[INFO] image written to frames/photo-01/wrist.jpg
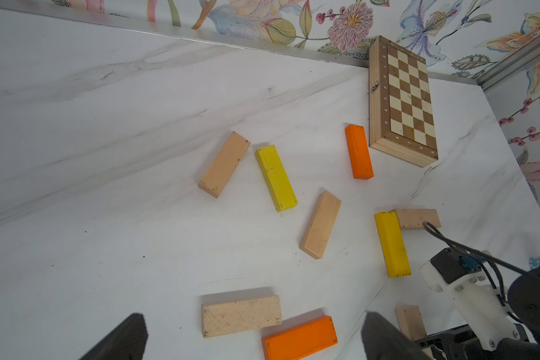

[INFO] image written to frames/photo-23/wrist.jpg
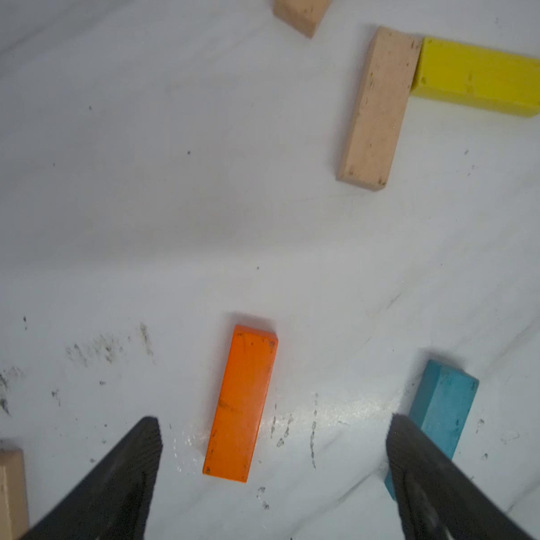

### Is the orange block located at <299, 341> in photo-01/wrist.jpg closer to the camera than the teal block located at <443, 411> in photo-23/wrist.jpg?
No.

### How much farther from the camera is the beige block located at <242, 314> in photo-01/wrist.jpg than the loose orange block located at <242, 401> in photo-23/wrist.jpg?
61 mm.

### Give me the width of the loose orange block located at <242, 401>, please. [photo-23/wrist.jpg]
About 29 mm.

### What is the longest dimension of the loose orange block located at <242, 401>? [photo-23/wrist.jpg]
About 91 mm.

